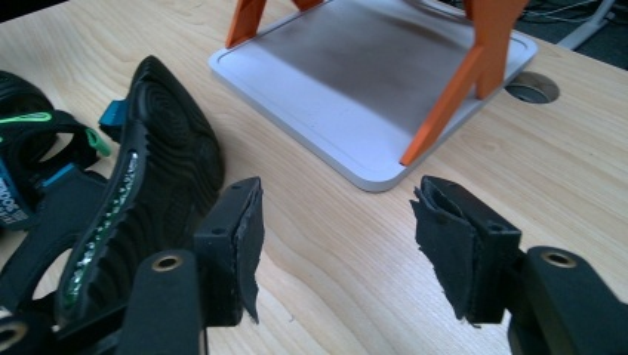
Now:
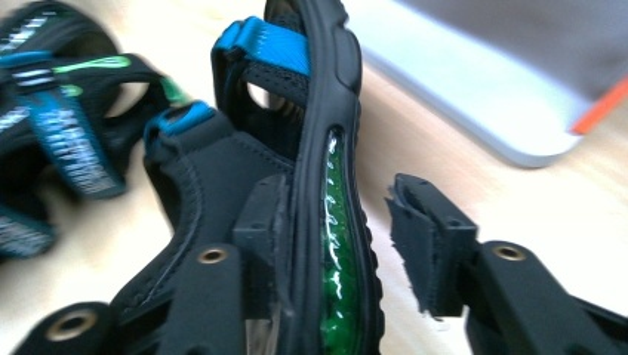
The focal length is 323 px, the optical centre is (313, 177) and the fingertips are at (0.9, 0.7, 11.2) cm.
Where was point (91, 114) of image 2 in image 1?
[9, 159]
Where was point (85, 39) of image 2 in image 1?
[16, 98]
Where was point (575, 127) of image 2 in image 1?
[401, 160]
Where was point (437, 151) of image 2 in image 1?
[308, 180]
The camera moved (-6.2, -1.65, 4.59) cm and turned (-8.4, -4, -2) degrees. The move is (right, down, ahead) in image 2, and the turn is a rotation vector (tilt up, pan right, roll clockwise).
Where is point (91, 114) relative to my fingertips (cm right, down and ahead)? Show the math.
Same point in image 1: (9, 159)
Lens distortion: small
Without the rotation = (9, 159) rotated by (8.4, 4, 2) degrees = (45, 103)
Disparity in x = 45 - 91 = -46 px
Pixels from centre = 45 - 313 = -268 px
Depth = (focal length * move right - pixels from centre * move ahead) / disparity = (323 * (-6.2) - (-268) * 4.59) / (-46) = (-2002.6 - (-1230.12)) / (-46) = -772.48 / (-46) = 16.8 cm
Right of the camera = (x - centre x) * depth / focal length = (91 - 313) * 16.8 / 323 = -11.5 cm
Down from the camera = (y - centre y) * depth / focal length = (114 - 177) * 16.8 / 323 = -3.3 cm
From the fingertips = (right, down, depth) - fingertips = (-11.5, -3.3, 16.8) - (0.9, 0.7, 11.2) = (-12.4, -4.0, 5.6) cm
Would the fingertips close on that exact spot? no
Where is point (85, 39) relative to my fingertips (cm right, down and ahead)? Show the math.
Same point in image 1: (16, 98)
Lens distortion: small
Without the rotation = (16, 98) rotated by (8.4, 4, 2) degrees = (46, 42)
Disparity in x = 46 - 85 = -39 px
Pixels from centre = 46 - 313 = -267 px
Depth = (focal length * move right - pixels from centre * move ahead) / disparity = (323 * (-6.2) - (-267) * 4.59) / (-39) = (-2002.6 - (-1225.53)) / (-39) = -777.07 / (-39) = 19.9 cm
Right of the camera ~ -14.2 cm
Down from the camera ~ -8.6 cm
From the fingertips = (right, down, depth) - fingertips = (-14.2, -8.6, 19.9) - (0.9, 0.7, 11.2) = (-15.1, -9.3, 8.7) cm
Would the fingertips close on that exact spot? no
